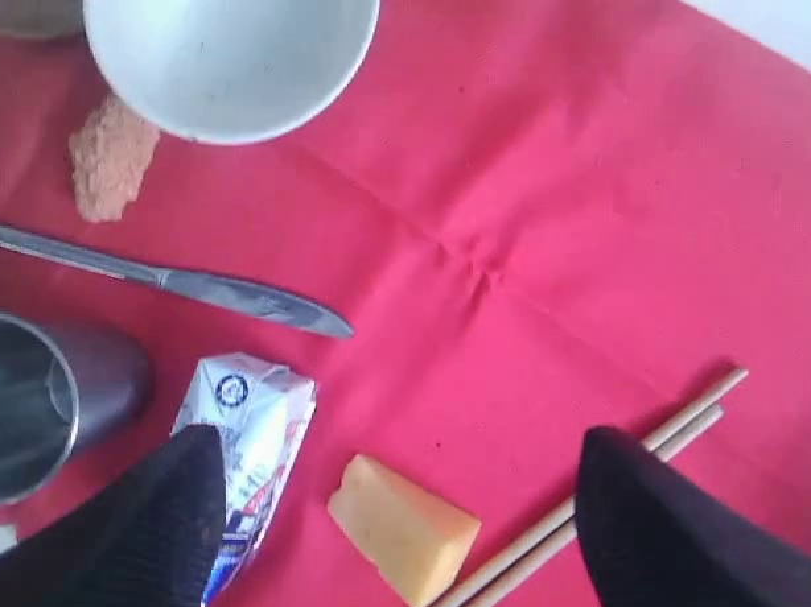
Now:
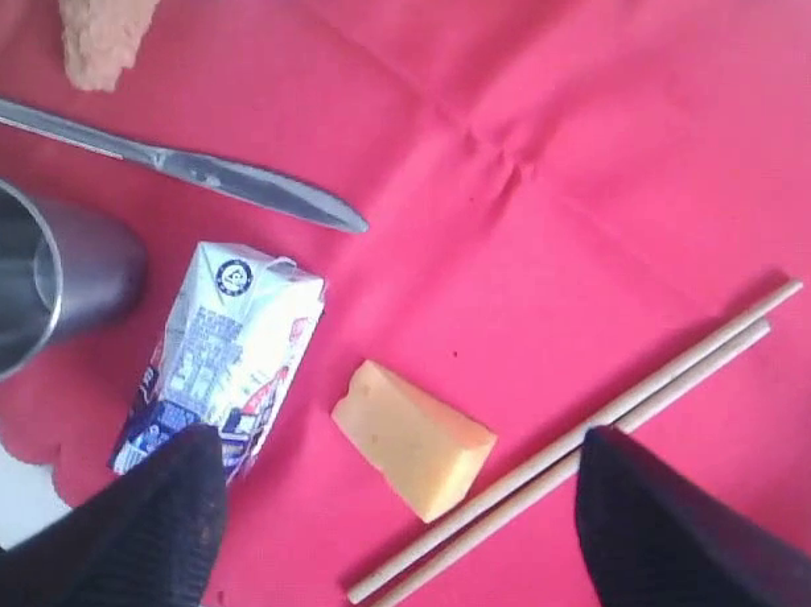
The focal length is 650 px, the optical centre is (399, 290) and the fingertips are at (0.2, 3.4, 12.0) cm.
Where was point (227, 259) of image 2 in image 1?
[226, 374]
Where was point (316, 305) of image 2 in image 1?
[308, 405]
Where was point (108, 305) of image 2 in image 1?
[119, 416]
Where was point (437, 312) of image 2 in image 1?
[420, 406]
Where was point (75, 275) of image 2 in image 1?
[89, 389]
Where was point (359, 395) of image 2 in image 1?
[351, 488]
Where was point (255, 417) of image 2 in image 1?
[255, 517]
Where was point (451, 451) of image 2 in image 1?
[438, 540]
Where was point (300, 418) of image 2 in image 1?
[297, 512]
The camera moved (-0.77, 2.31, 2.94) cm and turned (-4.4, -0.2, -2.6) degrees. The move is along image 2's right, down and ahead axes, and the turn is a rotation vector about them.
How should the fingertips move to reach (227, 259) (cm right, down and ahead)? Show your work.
Same point in image 1: (226, 374)
Lens distortion: small
Without the rotation = (226, 374) rotated by (4.4, 0.2, 2.6) degrees = (227, 316)
Disparity in y = 316 - 259 = 57 px
Pixels from centre = 316 - 290 = 26 px
Depth = (focal length * move down - pixels from centre * move ahead) / disparity = (650 * 2.31 - 26 * 2.94) / 57 = (1501.5 - 76.44) / 57 = 1425.06 / 57 = 25.0 cm
Right of the camera = (x - centre x) * depth / focal length = (227 - 399) * 25.0 / 650 = -6.6 cm
Down from the camera = (y - centre y) * depth / focal length = (259 - 290) * 25.0 / 650 = -1.2 cm
Offset = (right, down, depth) - fingertips = (-6.6, -1.2, 25.0) - (0.2, 3.4, 12.0) = (-6.8, -4.6, 13.0) cm
Would closing now pinch that exact spot? no
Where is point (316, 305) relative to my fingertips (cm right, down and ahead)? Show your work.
Same point in image 1: (308, 405)
Lens distortion: small
Without the rotation = (308, 405) rotated by (4.4, 0.2, 2.6) degrees = (307, 350)
Disparity in y = 350 - 305 = 45 px
Pixels from centre = 350 - 290 = 60 px
Depth = (focal length * move down - pixels from centre * move ahead) / disparity = (650 * 2.31 - 60 * 2.94) / 45 = (1501.5 - 176.4) / 45 = 1325.1 / 45 = 29.4 cm
Right of the camera = (x - centre x) * depth / focal length = (316 - 399) * 29.4 / 650 = -3.8 cm
Down from the camera = (y - centre y) * depth / focal length = (305 - 290) * 29.4 / 650 = 0.7 cm
Offset = (right, down, depth) - fingertips = (-3.8, 0.7, 29.4) - (0.2, 3.4, 12.0) = (-4.0, -2.7, 17.4) cm
Would closing now pinch that exact spot? no
